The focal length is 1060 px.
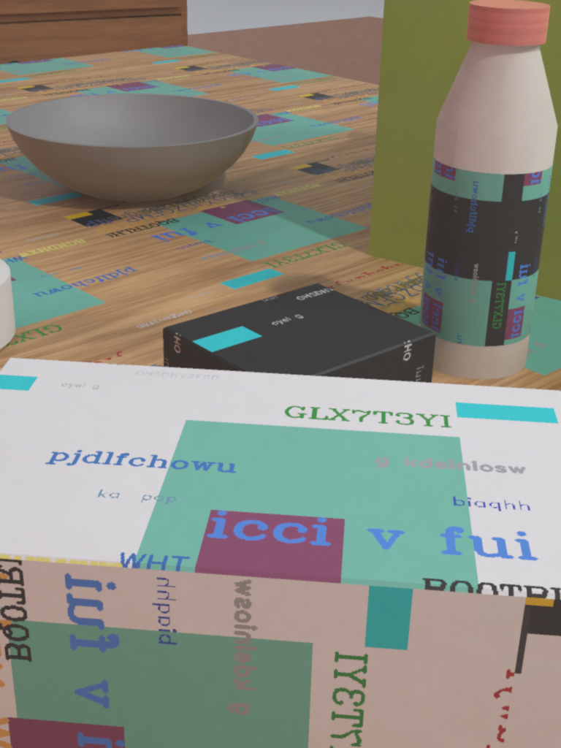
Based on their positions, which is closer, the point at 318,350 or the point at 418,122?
the point at 318,350

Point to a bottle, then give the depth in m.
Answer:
(489,194), 0.406 m

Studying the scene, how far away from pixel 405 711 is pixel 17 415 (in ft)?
0.393

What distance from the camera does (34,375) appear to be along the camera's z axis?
28.8 centimetres

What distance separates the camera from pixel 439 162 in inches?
16.40

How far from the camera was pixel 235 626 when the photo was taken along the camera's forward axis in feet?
0.706

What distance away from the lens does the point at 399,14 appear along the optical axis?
520 mm

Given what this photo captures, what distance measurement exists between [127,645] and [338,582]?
0.047 meters

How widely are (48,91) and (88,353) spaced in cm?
59.1

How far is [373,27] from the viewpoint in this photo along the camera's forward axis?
19.726 ft

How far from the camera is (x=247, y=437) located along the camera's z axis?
0.259m

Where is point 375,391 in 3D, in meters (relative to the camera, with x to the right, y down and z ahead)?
(0.025, 0.005, 0.283)

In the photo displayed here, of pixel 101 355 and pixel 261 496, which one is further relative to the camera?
pixel 101 355

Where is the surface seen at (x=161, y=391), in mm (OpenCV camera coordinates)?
(-32, 5, 281)

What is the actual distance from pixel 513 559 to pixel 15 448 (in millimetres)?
118

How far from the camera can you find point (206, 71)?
1085 millimetres

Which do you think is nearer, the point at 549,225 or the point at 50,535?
the point at 50,535

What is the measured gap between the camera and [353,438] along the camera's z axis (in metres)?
0.260
